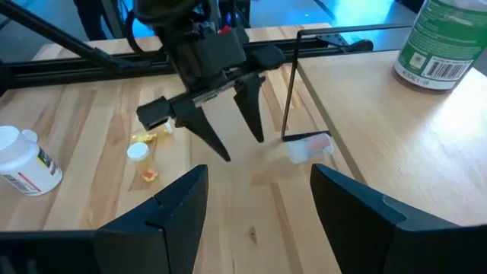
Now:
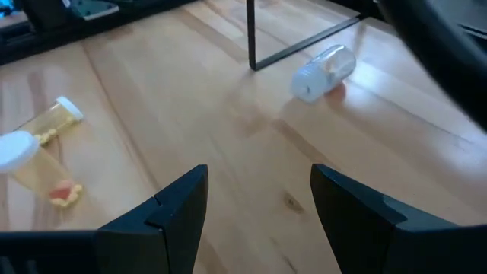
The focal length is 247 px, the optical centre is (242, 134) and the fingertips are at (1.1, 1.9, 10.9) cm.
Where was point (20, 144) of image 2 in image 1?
[141, 152]
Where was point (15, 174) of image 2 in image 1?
[134, 161]
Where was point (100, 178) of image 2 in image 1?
[168, 173]
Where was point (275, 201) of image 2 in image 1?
[244, 229]
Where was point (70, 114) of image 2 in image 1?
[166, 128]
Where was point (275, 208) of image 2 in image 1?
[242, 237]
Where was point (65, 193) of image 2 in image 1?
[150, 175]
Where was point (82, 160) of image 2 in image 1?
[163, 159]
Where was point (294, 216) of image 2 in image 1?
[252, 245]
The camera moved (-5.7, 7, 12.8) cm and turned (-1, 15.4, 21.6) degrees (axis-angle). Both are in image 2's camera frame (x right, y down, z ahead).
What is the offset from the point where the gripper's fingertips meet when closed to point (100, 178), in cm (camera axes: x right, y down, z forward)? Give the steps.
Match in image 1: (168, 173)
Lens distortion: small
Corrected for the turn = (168, 173) rotated by (1, -15.4, -21.6) degrees = (112, 214)
Parallax in y = 214 - 178 = 36 px
Pixels from centre = 214 - 134 = 80 px
Depth = (focal length * move down - pixels from centre * move ahead) / parallax = (247 * 7 - 80 * 12.8) / 36 = (1729 - 1024) / 36 = 705 / 36 = 19.6 cm
Right of the camera = (x - centre x) * depth / focal length = (100 - 242) * 19.6 / 247 = -11.3 cm
Down from the camera = (y - centre y) * depth / focal length = (178 - 134) * 19.6 / 247 = 3.5 cm
Offset = (right, down, depth) - fingertips = (-11.3, 3.5, 19.6) - (1.1, 1.9, 10.9) = (-12.4, 1.6, 8.7) cm
Is that point where the fingertips would close? no
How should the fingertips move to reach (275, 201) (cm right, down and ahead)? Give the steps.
Match in image 1: (244, 229)
Lens distortion: small
Corrected for the turn = (244, 229) rotated by (1, -15.4, -21.6) degrees = (213, 231)
Parallax in x = 213 - 275 = -62 px
Pixels from centre = 213 - 242 = -29 px
Depth = (focal length * move right - pixels from centre * move ahead) / parallax = (247 * (-5.7) - (-29) * 12.8) / (-62) = (-1407.9 - (-371.2)) / (-62) = -1036.7 / (-62) = 16.7 cm
Right of the camera = (x - centre x) * depth / focal length = (275 - 242) * 16.7 / 247 = 2.2 cm
Down from the camera = (y - centre y) * depth / focal length = (201 - 134) * 16.7 / 247 = 4.5 cm
Offset = (right, down, depth) - fingertips = (2.2, 4.5, 16.7) - (1.1, 1.9, 10.9) = (1.1, 2.6, 5.8) cm
Is that point where the fingertips would close? no
